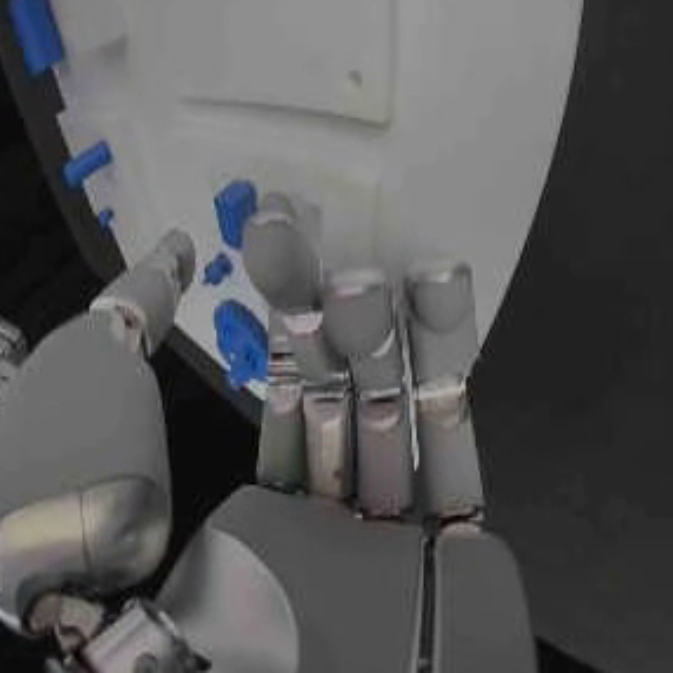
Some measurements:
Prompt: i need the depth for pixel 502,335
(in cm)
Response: Approximately 13.4 cm.

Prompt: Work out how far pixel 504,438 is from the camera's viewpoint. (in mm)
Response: Approximately 169 mm.

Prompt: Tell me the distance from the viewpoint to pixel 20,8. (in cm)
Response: Approximately 10.3 cm.

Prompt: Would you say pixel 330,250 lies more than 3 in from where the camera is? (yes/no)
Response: Yes.

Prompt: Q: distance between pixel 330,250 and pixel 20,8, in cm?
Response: Approximately 27.6 cm.

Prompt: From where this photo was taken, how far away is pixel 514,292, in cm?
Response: Approximately 12.0 cm.

